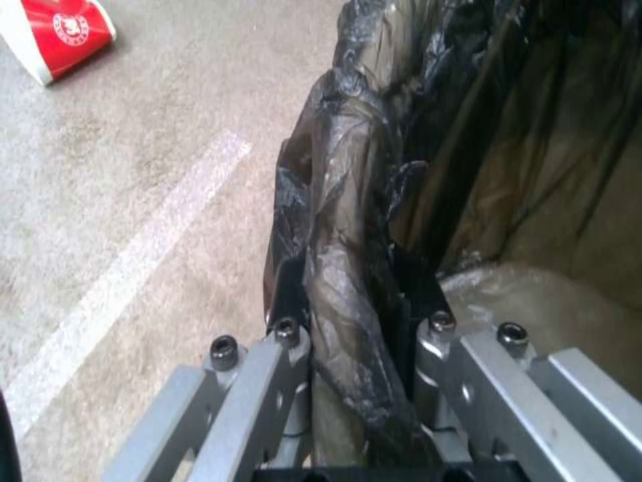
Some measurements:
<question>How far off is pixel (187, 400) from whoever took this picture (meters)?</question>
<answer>0.079 meters</answer>
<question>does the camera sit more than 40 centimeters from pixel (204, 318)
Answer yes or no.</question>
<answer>No</answer>
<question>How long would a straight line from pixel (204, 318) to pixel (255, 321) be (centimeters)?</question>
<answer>5.3 centimeters</answer>
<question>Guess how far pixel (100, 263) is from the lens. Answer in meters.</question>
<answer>0.364 meters</answer>
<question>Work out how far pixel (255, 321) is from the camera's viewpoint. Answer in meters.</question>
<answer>0.332 meters</answer>
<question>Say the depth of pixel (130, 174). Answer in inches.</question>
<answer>15.9 inches</answer>
